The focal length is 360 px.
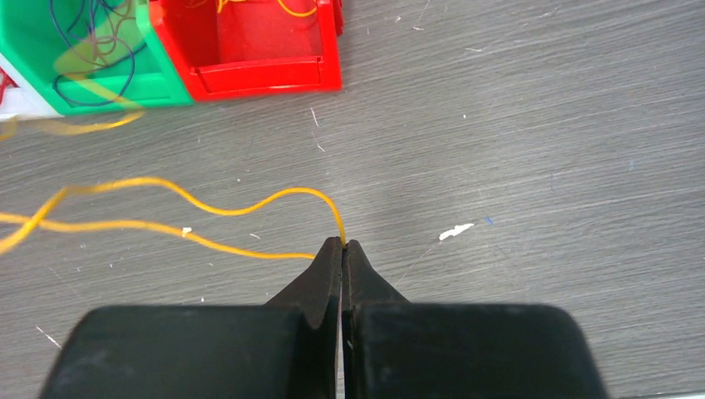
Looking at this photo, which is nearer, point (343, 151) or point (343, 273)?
point (343, 273)

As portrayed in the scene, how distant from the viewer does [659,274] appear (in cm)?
27.4

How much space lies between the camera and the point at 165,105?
29.4 centimetres

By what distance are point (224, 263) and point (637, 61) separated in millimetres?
371

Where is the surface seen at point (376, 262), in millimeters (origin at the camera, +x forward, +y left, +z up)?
(301, -23, -49)

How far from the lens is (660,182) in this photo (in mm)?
273

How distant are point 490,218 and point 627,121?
0.13 m

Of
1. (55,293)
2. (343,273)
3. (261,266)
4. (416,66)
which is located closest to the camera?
(343,273)

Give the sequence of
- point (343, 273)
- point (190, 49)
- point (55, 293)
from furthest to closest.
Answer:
1. point (55, 293)
2. point (190, 49)
3. point (343, 273)

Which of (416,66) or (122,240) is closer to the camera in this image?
(416,66)

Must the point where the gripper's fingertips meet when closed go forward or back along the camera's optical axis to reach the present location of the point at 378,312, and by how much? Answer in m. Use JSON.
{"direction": "back", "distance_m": 0.115}

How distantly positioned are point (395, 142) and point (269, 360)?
10.86 inches

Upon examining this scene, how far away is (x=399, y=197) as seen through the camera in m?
0.30

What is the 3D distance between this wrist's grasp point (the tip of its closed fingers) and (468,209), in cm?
17.4

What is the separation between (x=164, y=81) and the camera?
0.27 metres

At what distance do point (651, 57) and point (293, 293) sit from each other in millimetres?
332

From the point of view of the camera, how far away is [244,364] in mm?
31

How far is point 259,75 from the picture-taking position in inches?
10.48

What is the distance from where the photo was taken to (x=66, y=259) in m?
0.34

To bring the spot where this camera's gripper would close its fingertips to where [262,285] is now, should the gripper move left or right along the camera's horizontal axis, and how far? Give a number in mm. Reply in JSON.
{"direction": "left", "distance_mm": 72}

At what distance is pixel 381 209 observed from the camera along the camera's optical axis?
0.983 ft

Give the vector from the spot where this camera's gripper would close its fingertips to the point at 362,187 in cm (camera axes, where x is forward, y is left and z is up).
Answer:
(15.2, -1.5, 3.2)

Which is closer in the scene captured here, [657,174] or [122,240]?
[657,174]

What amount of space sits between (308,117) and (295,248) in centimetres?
11.2

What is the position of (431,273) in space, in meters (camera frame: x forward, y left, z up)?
(0.296, -0.069, -0.057)

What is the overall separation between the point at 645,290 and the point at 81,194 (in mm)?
491

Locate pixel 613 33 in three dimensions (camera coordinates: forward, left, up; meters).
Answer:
(0.273, -0.204, 0.131)
